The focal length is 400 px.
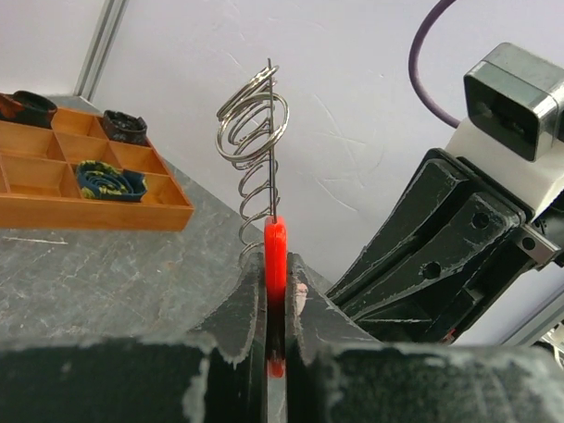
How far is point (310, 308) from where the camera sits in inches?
3.59

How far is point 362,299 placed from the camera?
0.200 metres

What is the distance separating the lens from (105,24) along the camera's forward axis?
81.8cm

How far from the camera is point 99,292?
1.565 ft

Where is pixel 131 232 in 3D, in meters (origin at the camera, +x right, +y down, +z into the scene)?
(-0.223, 0.032, 0.594)

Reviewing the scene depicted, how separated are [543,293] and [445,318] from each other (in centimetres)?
63.4

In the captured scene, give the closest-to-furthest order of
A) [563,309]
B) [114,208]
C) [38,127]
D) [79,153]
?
[114,208]
[38,127]
[79,153]
[563,309]

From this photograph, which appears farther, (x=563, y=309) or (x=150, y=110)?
(x=150, y=110)

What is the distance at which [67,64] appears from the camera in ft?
2.671

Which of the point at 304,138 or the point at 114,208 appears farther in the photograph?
the point at 304,138

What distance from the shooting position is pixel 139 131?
688 mm

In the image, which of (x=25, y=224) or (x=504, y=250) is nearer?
(x=504, y=250)

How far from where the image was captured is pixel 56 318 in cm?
42.0

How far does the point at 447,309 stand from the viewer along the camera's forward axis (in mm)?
216

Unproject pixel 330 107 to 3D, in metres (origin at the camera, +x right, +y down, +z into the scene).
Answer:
(0.089, -0.191, 0.740)

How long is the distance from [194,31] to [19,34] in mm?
302

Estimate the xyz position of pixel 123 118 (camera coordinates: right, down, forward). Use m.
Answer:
(-0.294, -0.171, 0.741)

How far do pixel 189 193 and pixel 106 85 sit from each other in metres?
0.334

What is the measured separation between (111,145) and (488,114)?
61.3 centimetres

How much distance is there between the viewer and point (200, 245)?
66.0 cm

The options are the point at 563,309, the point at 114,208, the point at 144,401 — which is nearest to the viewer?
the point at 144,401

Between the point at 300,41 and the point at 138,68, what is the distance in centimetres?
35.6

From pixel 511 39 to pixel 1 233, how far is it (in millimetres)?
770
